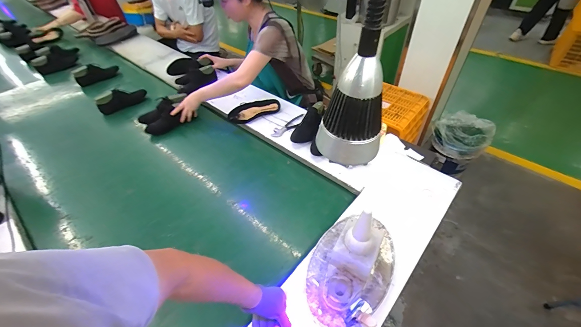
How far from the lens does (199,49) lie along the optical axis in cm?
221.2

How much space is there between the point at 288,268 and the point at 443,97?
1.78m

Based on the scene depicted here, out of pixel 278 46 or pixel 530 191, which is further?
pixel 530 191

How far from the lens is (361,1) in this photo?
1.67 metres

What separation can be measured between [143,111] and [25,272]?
143.2cm

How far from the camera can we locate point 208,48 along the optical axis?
2.23m

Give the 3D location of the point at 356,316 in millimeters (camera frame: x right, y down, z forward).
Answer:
(154, 356, 618)

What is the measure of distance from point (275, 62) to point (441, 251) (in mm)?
1428

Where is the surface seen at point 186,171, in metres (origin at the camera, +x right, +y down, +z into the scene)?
(-0.437, 0.033, 1.108)

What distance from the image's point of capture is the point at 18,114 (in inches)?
65.62

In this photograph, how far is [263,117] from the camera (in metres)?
1.23

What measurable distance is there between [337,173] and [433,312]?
0.96 meters

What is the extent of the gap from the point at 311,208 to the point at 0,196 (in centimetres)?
123.7

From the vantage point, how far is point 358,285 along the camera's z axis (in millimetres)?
658

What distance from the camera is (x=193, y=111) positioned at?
1.32 metres

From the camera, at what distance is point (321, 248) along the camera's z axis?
757 mm

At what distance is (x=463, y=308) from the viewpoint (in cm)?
129.2

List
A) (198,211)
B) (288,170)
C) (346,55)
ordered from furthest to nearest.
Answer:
(346,55), (288,170), (198,211)

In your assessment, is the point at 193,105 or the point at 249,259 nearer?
the point at 249,259

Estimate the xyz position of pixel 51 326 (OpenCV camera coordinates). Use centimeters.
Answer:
(-16.3, 11.1, 18.0)

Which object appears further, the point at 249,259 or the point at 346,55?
the point at 346,55

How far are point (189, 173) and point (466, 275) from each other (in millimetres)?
1499

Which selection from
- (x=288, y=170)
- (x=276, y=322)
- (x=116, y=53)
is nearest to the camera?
(x=276, y=322)
